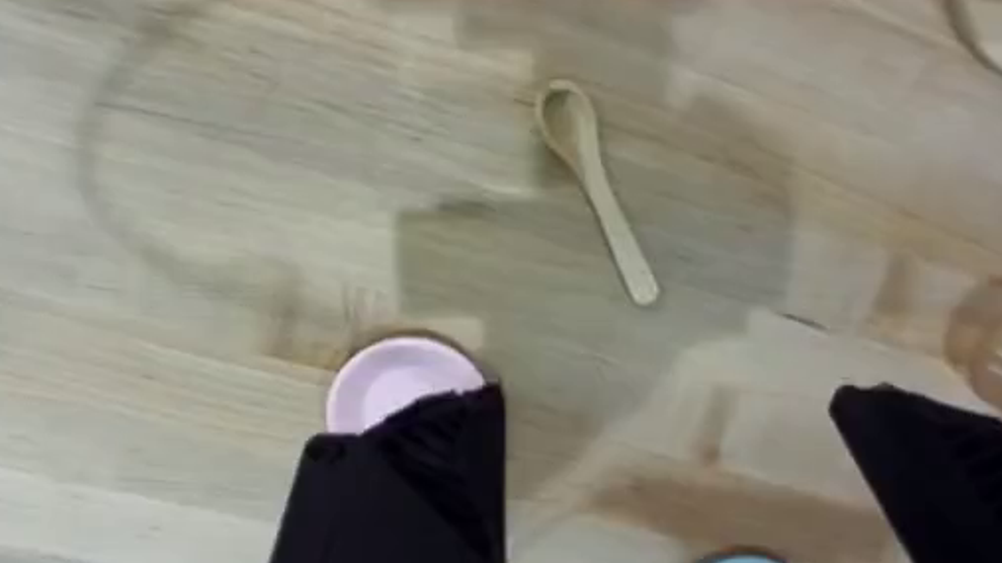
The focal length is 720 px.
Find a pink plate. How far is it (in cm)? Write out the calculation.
Location: (406, 368)
Edges: (327, 403), (460, 353)
Size in pixels = √((460 - 327)² + (403 - 353)²) = 142 px
True size ≈ 6.8 cm
Distance from the camera = focal length · true size / size in pixels = 720 · 6.8 / 142 = 34.5 cm
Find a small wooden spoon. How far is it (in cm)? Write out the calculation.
Location: (564, 107)
Edges: (553, 81), (632, 300)
Size in pixels = √((632 - 553)² + (300 - 81)²) = 233 px
True size ≈ 10.8 cm
Distance from the camera = focal length · true size / size in pixels = 720 · 10.8 / 233 = 33.4 cm
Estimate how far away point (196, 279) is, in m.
0.327
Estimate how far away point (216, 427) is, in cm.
35.2
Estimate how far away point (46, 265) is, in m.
0.318
